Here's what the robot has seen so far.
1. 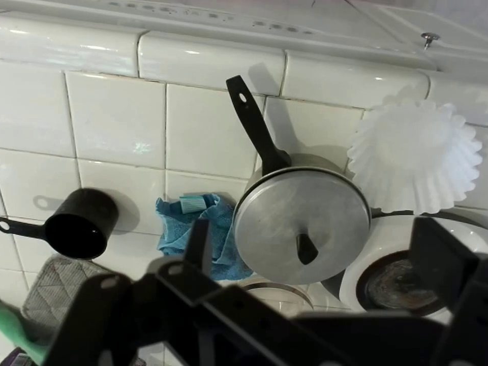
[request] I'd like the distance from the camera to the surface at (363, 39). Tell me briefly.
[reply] Close to 43.2 centimetres.
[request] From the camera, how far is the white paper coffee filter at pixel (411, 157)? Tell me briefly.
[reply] Depth: 43.8 centimetres.
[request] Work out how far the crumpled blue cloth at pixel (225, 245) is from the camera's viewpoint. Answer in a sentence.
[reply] The depth is 47.2 centimetres.
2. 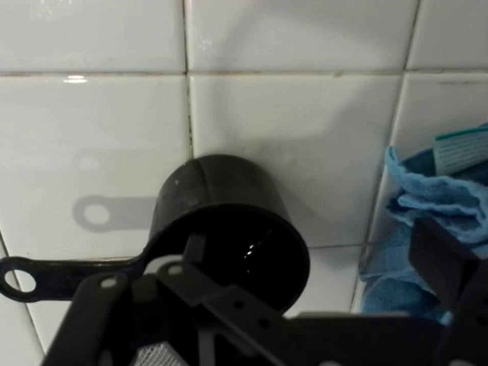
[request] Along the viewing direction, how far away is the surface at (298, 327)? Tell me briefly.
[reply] About 8.1 centimetres.
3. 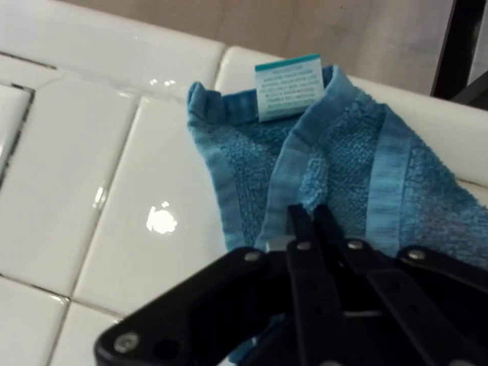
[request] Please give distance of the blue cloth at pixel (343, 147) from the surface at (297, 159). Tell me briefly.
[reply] roughly 2.2 centimetres
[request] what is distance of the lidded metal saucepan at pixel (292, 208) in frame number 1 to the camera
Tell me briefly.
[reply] About 40.6 centimetres from the camera.
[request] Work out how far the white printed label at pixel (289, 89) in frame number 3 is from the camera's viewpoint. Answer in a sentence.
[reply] It's roughly 18.0 centimetres from the lens.
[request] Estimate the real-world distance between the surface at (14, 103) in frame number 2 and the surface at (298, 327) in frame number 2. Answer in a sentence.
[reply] That's roughly 17.0 centimetres.
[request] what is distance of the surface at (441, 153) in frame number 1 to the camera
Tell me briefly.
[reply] Looks like 43.1 centimetres.
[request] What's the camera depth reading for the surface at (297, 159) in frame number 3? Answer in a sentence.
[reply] I'd estimate 17.2 centimetres.
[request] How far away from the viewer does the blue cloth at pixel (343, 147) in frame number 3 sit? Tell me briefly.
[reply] Close to 17.3 centimetres.
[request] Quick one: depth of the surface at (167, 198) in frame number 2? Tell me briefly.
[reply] 17.7 centimetres or so.
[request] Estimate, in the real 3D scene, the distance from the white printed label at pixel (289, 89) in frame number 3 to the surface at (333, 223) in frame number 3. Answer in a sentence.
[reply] The distance is about 7.1 centimetres.
